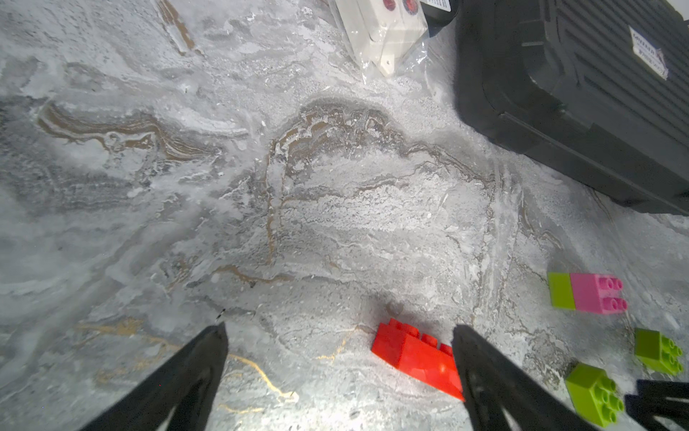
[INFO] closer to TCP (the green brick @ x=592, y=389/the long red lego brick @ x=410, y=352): The long red lego brick
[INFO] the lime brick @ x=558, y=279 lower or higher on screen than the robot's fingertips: Higher
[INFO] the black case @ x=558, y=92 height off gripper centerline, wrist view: 3.0 in up
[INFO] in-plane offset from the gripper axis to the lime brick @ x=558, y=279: 8.5 in to the right / 3.2 in down
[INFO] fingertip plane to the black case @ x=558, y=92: 5.5 in
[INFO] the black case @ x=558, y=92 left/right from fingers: 6.7 in to the right
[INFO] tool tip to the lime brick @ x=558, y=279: 10.2 in
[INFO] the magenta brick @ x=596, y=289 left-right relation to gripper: Right
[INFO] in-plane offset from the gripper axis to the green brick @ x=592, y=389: 8.6 in to the right / 5.6 in down
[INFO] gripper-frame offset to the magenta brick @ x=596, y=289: 8.8 in to the right / 2.7 in down / 3.6 in forward
